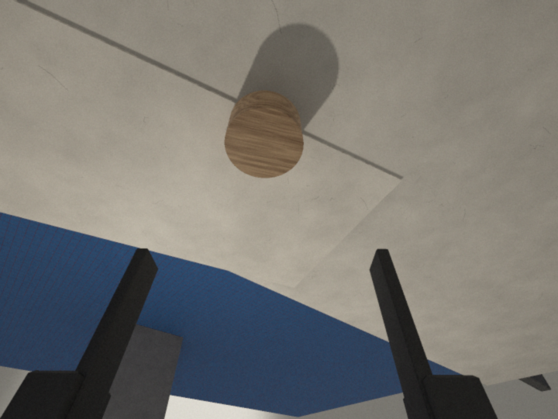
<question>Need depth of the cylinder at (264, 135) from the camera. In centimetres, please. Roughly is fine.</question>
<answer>19 centimeters</answer>
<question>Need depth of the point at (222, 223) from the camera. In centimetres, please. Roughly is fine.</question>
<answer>30 centimeters</answer>
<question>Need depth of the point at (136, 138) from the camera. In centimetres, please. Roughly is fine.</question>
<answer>23 centimeters</answer>
